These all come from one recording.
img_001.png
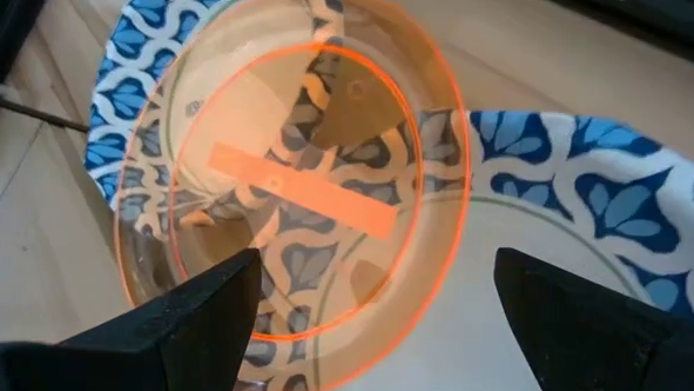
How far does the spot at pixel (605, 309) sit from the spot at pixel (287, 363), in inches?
Approximately 4.8 inches.
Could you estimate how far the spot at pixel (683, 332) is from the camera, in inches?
Approximately 2.4 inches.
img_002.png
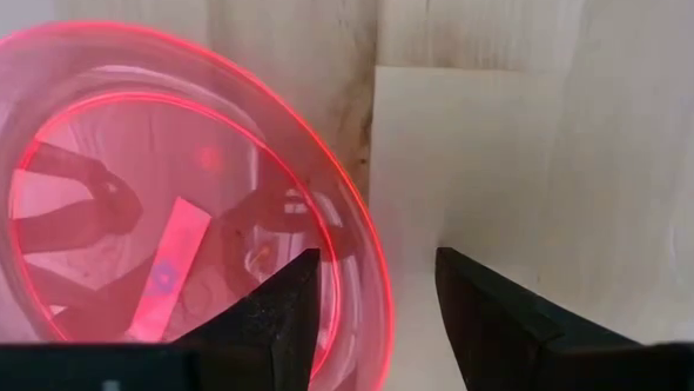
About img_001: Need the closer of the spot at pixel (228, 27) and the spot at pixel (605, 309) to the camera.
The spot at pixel (605, 309).
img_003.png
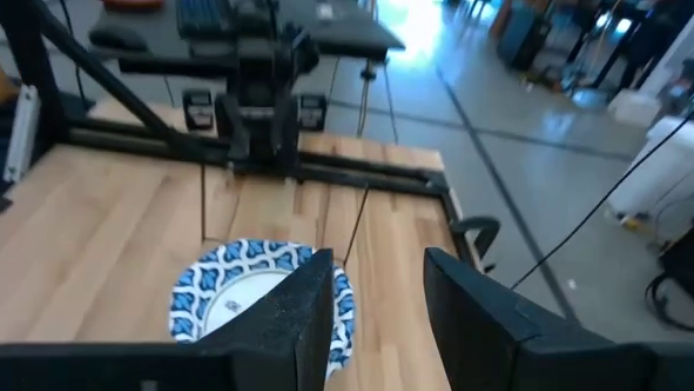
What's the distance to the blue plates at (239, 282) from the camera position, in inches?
Approximately 17.5 inches.
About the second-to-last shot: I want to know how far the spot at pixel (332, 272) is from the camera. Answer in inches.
Approximately 4.2 inches.
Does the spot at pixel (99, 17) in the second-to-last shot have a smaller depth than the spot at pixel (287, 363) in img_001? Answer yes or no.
Yes.
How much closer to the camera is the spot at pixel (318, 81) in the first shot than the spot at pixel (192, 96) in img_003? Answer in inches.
12.4 inches.
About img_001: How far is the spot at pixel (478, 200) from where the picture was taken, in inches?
Approximately 5.9 inches.
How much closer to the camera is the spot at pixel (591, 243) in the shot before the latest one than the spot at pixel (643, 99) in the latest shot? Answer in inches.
143.6 inches.
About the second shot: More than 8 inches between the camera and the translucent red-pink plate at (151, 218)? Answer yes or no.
No.
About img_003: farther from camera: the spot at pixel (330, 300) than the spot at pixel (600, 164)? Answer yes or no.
No.
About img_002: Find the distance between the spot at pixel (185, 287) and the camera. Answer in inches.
Approximately 4.8 inches.
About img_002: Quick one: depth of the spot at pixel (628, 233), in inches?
Approximately 3.7 inches.
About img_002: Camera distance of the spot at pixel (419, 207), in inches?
Approximately 4.0 inches.
